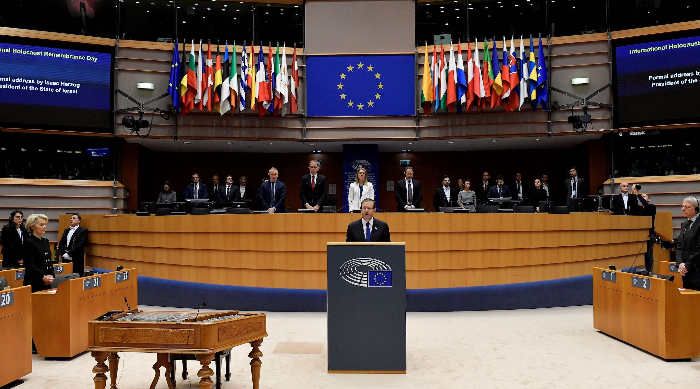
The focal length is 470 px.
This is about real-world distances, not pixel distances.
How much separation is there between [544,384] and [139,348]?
2979 millimetres

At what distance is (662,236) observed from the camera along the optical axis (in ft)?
29.0

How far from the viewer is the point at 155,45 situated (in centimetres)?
1081

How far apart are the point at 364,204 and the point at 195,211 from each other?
143 inches

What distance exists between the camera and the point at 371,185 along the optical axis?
6613mm

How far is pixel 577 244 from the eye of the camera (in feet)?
22.3

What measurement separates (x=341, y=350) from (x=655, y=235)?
23.0 ft

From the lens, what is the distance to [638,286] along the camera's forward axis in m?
4.76

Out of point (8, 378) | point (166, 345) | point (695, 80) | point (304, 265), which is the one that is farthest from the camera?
point (695, 80)

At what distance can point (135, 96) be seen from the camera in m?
10.7

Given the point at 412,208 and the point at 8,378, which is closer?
the point at 8,378

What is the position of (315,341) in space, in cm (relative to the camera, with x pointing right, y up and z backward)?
(-37, -157, -505)

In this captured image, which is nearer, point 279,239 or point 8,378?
point 8,378

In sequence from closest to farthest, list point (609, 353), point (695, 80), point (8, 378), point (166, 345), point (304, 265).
1. point (166, 345)
2. point (8, 378)
3. point (609, 353)
4. point (304, 265)
5. point (695, 80)

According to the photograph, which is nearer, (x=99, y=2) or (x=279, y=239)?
(x=279, y=239)

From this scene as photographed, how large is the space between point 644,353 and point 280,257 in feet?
14.0

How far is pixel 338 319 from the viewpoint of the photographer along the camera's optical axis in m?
3.96

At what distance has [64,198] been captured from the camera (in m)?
10.6

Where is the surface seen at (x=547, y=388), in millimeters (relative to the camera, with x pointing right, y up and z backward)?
(1506, -1479, -3613)

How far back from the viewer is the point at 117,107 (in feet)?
35.0

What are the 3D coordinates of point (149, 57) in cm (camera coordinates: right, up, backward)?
(-456, 312, -1078)

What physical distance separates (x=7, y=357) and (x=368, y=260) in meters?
2.94

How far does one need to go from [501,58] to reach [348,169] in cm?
438
